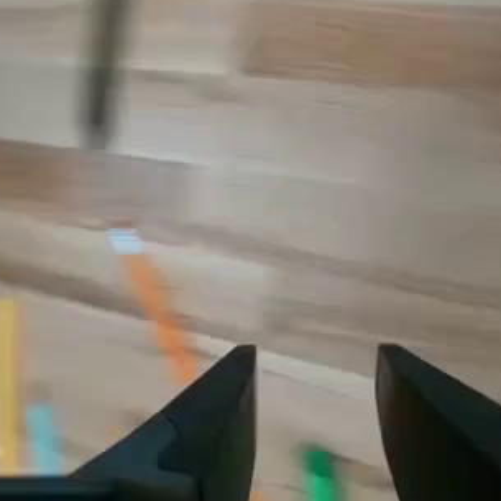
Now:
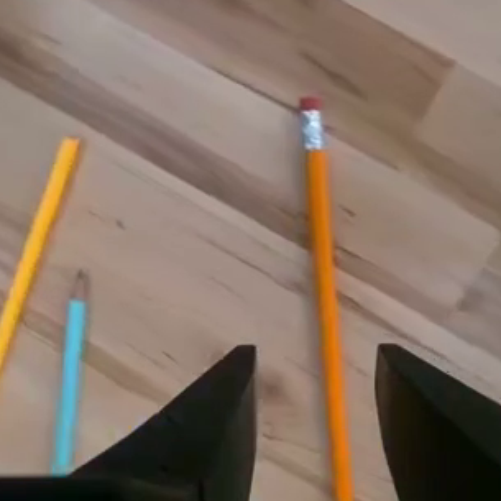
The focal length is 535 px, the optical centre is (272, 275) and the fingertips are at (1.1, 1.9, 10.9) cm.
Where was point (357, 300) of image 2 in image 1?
[203, 349]
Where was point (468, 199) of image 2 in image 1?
[240, 251]
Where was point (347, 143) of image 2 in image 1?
[150, 241]
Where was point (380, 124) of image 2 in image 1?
[161, 220]
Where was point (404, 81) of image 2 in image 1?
[165, 187]
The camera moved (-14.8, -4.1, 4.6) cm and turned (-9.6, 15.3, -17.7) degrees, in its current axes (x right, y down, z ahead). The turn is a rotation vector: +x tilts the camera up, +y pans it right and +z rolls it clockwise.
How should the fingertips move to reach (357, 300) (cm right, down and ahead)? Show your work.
Match in image 1: (203, 349)
Lens distortion: small
Without the rotation = (203, 349) rotated by (9.6, -15.3, 17.7) degrees = (45, 213)
Disparity in x = 45 - 357 = -312 px
Pixels from centre = 45 - 272 = -227 px
Depth = (focal length * move right - pixels from centre * move ahead) / disparity = (535 * (-14.8) - (-227) * 4.6) / (-312) = (-7918 - (-1044.2)) / (-312) = -6873.8 / (-312) = 22.0 cm
Right of the camera = (x - centre x) * depth / focal length = (357 - 272) * 22.0 / 535 = 3.5 cm
Down from the camera = (y - centre y) * depth / focal length = (300 - 275) * 22.0 / 535 = 1.0 cm
From the fingertips = (right, down, depth) - fingertips = (3.5, 1.0, 22.0) - (1.1, 1.9, 10.9) = (2.4, -0.9, 11.1) cm
Between the fingers? no
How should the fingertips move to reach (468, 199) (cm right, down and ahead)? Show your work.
Match in image 1: (240, 251)
Lens distortion: small
Without the rotation = (240, 251) rotated by (9.6, -15.3, 17.7) degrees = (114, 124)
Disparity in x = 114 - 468 = -354 px
Pixels from centre = 114 - 272 = -158 px
Depth = (focal length * move right - pixels from centre * move ahead) / disparity = (535 * (-14.8) - (-158) * 4.6) / (-354) = (-7918 - (-726.8)) / (-354) = -7191.2 / (-354) = 20.3 cm
Right of the camera = (x - centre x) * depth / focal length = (468 - 272) * 20.3 / 535 = 7.4 cm
Down from the camera = (y - centre y) * depth / focal length = (199 - 275) * 20.3 / 535 = -2.9 cm
From the fingertips = (right, down, depth) - fingertips = (7.4, -2.9, 20.3) - (1.1, 1.9, 10.9) = (6.3, -4.8, 9.4) cm
Between the fingers? no
